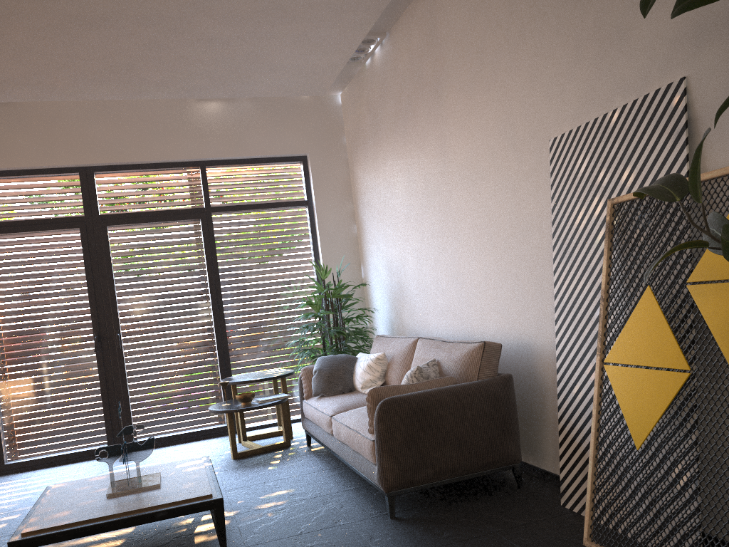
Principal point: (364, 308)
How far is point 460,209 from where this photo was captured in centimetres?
463

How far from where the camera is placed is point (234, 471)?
512 centimetres

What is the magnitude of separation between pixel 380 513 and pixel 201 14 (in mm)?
3629

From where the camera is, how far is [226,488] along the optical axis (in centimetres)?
462

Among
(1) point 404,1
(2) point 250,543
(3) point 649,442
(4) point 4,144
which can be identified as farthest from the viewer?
(4) point 4,144

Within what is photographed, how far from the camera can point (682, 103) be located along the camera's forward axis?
103 inches

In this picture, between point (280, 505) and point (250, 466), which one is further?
point (250, 466)

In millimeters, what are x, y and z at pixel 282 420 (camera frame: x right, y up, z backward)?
(-754, -1030, -5783)

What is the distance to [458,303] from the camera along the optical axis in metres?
4.85

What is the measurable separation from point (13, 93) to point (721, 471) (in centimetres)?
600

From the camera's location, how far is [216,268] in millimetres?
6683

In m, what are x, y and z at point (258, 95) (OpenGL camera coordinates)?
(-1.07, 2.14, -6.36)

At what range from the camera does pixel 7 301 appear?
6148 millimetres

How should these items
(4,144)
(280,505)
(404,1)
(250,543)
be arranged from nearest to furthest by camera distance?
(250,543), (280,505), (404,1), (4,144)

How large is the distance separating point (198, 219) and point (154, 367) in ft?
5.30

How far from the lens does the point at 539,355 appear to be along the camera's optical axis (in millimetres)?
3878

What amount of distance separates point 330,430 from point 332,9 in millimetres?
3123

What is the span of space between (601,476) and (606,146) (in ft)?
5.34

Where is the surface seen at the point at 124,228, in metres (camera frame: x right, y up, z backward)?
(-2.46, 0.82, -6.48)

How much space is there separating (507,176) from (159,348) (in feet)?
13.7

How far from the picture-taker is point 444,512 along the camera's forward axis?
3.60 metres

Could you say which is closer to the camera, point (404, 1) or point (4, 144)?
point (404, 1)

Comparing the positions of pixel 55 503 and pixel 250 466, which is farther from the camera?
pixel 250 466
